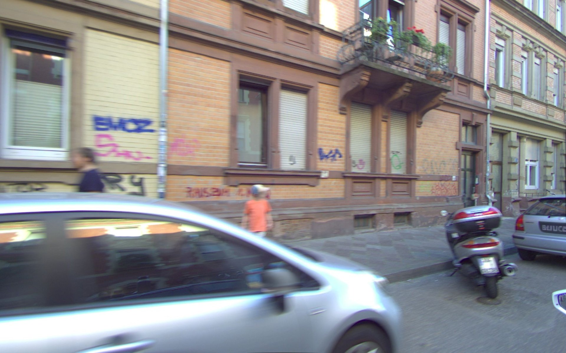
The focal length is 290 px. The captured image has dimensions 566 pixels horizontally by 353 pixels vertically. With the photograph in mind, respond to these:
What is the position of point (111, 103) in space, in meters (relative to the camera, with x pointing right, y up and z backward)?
(-2.89, 1.20, -4.84)

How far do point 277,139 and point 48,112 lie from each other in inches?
163

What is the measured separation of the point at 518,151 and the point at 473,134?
4.03 meters

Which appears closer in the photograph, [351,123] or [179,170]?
[179,170]

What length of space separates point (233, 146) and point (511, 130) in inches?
494

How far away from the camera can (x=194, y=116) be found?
5.50 m

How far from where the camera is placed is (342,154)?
7411 mm

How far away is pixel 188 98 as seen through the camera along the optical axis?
5.41m

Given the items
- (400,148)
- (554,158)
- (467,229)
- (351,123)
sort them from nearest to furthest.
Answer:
(467,229) → (351,123) → (400,148) → (554,158)

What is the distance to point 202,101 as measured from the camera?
556cm

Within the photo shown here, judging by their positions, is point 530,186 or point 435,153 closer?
point 435,153

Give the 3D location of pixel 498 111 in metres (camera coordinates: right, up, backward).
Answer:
(8.48, 2.55, -11.55)

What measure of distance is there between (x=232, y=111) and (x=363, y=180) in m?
4.01

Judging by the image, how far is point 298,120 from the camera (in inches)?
273

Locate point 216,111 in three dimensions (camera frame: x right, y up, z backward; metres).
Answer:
(-1.36, 1.27, -5.74)

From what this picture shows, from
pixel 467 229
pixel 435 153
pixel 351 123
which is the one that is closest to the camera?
pixel 467 229

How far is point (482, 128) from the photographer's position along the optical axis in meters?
11.0

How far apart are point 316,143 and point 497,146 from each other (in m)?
9.77

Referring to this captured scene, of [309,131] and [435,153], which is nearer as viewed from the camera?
[309,131]

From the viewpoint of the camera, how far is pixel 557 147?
15.1 m

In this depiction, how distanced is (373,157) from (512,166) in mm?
8816

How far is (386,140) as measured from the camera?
826cm

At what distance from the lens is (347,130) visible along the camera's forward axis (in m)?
7.43
